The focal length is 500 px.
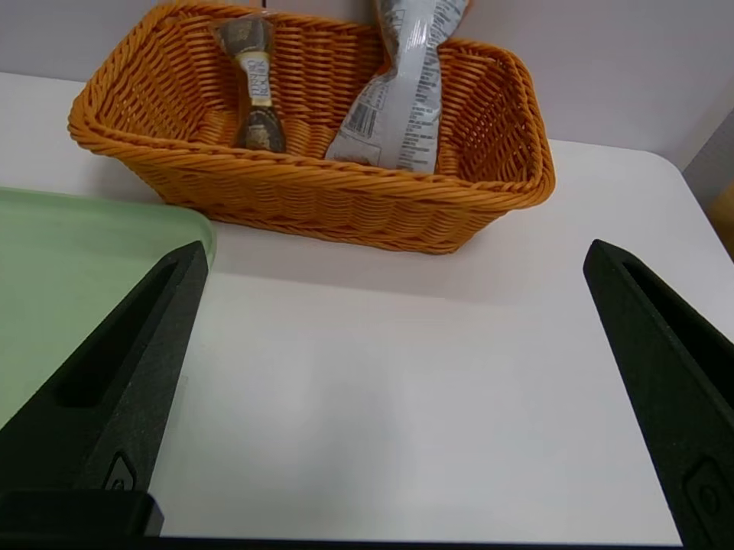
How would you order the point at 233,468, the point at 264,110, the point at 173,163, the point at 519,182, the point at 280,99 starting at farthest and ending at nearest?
the point at 280,99 → the point at 264,110 → the point at 519,182 → the point at 173,163 → the point at 233,468

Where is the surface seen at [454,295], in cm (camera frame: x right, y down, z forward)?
(6.1, 1.4, 35.3)

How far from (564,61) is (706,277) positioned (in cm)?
21.6

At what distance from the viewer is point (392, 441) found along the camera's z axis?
27.4 cm

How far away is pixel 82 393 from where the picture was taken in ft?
0.263

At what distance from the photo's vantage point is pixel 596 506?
0.265 metres

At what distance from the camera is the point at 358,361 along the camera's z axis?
0.305 metres

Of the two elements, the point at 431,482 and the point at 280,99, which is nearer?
the point at 431,482

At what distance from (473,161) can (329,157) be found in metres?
0.121

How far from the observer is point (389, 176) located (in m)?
0.289

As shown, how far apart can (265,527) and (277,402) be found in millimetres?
67

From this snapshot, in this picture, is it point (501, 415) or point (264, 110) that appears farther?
point (264, 110)

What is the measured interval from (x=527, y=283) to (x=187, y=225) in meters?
0.251

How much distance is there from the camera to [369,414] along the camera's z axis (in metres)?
0.283

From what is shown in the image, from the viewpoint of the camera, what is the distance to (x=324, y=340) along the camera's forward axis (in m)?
0.314

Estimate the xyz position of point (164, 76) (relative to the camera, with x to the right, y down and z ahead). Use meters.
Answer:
(-0.156, -0.152, 0.377)

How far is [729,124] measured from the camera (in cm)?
133.2

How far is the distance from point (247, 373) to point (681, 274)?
344mm

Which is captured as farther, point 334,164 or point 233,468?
point 334,164

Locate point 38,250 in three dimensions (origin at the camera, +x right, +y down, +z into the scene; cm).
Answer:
(-22.2, -1.6, 32.7)

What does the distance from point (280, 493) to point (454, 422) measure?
105 millimetres

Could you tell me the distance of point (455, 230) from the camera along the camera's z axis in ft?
1.112

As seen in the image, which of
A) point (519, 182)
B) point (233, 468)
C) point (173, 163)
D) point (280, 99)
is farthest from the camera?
point (280, 99)
